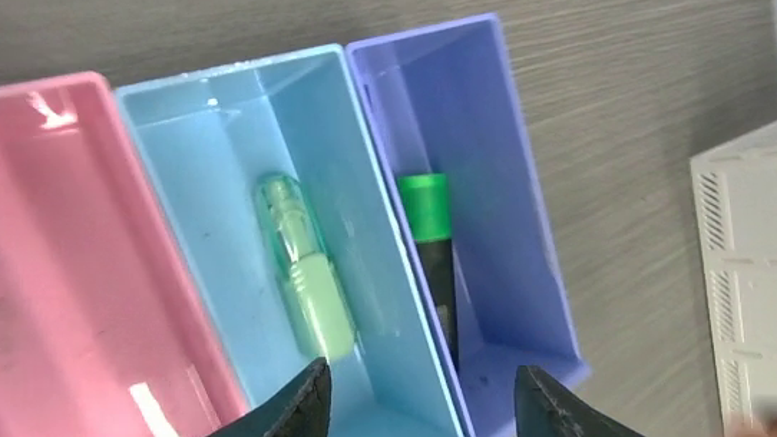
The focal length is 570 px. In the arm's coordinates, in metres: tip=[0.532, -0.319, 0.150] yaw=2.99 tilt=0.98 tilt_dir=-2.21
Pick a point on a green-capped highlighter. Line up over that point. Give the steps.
Green-capped highlighter: at (307, 281)
Going straight down, the gripper lands at: (269, 327)
Offset right in the image ≈ 0.012 m
Offset up in the image ≈ 0.021 m
Image right, in the arm's axes = (cos(yaw), sin(yaw)) = (cos(2.99), sin(2.99)) = (-0.989, 0.151)
Image up, in the arm's axes = (-sin(yaw), cos(yaw)) = (-0.151, -0.989)
Move = offset right × image right + offset up × image up = 0.012 × (-0.989, 0.151) + 0.021 × (-0.151, -0.989) = (-0.015, -0.019) m
Target = tip + move = (0.532, -0.319) + (-0.015, -0.019) = (0.517, -0.338) m
Distance to move = √((-0.015)² + (-0.019)²) = 0.024 m
Lined up already (within 0.02 m)? 0.024 ≥ 0.02, so no
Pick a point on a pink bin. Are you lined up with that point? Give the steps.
Pink bin: at (106, 374)
Going straight down, the gripper lands at: (269, 327)
Offset right in the image ≈ -0.064 m
Offset up in the image ≈ -0.015 m
Image right, in the arm's axes = (cos(yaw), sin(yaw)) = (cos(2.99), sin(2.99)) = (-0.989, 0.151)
Image up, in the arm's axes = (-sin(yaw), cos(yaw)) = (-0.151, -0.989)
Move = offset right × image right + offset up × image up = -0.064 × (-0.989, 0.151) + (-0.015) × (-0.151, -0.989) = (0.066, 0.005) m
Target = tip + move = (0.532, -0.319) + (0.066, 0.005) = (0.598, -0.314) m
Distance to move = √(0.066² + 0.005²) = 0.066 m
Lined up (within 0.02 m)? 0.066 ≥ 0.02, so no
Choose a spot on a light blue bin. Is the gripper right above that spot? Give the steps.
Light blue bin: at (218, 128)
Going straight down, the gripper lands at: (269, 327)
Offset right in the image ≈ -0.022 m
Offset up in the image ≈ 0.085 m
Image right, in the arm's axes = (cos(yaw), sin(yaw)) = (cos(2.99), sin(2.99)) = (-0.989, 0.151)
Image up, in the arm's axes = (-sin(yaw), cos(yaw)) = (-0.151, -0.989)
Move = offset right × image right + offset up × image up = -0.022 × (-0.989, 0.151) + 0.085 × (-0.151, -0.989) = (0.009, -0.087) m
Target = tip + move = (0.532, -0.319) + (0.009, -0.087) = (0.541, -0.406) m
Distance to move = √(0.009² + (-0.087)²) = 0.087 m
Lined up (within 0.02 m)? 0.087 ≥ 0.02, so no
